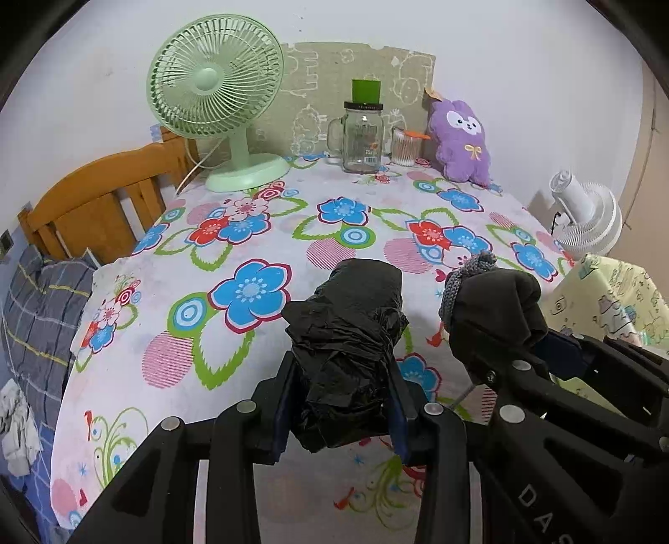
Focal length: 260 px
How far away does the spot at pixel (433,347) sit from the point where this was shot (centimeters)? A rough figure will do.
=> 20 centimeters.
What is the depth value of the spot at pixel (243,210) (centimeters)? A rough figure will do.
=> 35 centimeters.
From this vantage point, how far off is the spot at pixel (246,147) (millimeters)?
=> 412 millimeters.
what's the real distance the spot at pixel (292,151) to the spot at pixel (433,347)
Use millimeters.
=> 533 millimeters.
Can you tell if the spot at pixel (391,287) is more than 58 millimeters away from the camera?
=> Yes.
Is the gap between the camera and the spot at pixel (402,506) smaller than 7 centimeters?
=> No.
